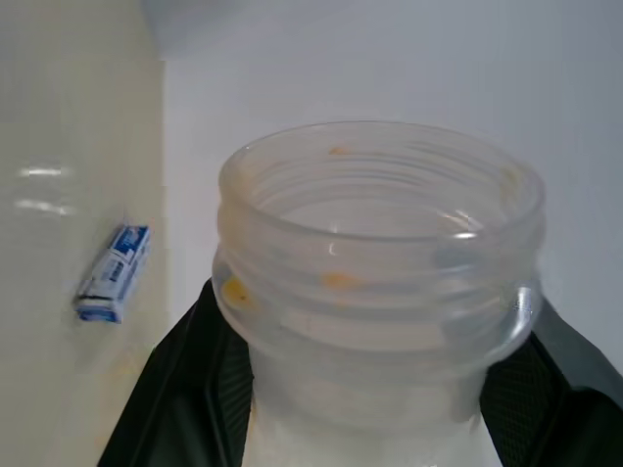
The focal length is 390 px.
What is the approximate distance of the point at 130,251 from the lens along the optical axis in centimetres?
44.0

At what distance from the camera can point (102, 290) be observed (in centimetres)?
37.1

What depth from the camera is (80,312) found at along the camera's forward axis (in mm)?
363

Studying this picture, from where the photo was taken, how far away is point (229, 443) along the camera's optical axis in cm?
6.9

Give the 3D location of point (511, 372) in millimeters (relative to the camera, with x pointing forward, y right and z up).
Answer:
(70, 37, -25)

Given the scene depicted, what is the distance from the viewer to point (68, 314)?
0.34m

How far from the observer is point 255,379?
7.4 cm

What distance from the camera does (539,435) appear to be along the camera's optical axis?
65 millimetres

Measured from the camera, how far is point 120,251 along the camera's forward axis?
16.99 inches

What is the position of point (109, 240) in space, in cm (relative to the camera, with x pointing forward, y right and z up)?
(44.8, -23.8, -0.8)

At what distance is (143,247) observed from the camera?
1.529 ft

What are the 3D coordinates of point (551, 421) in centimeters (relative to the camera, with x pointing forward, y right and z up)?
(6.3, 3.9, -3.1)
